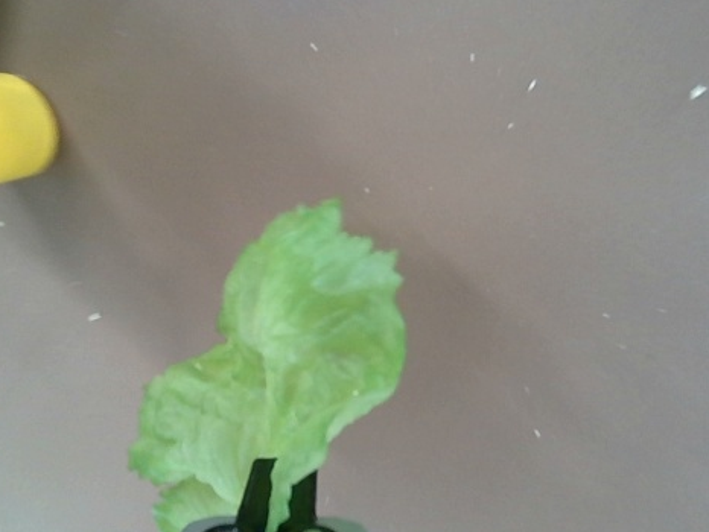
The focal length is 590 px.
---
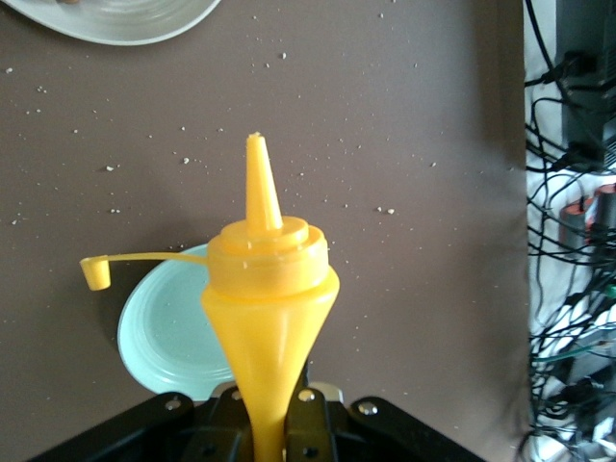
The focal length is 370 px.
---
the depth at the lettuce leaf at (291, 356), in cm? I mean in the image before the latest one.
17.9
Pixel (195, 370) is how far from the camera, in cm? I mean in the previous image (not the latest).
19.6
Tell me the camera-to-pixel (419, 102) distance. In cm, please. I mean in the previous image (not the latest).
22.6
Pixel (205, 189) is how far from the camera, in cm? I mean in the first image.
26.0
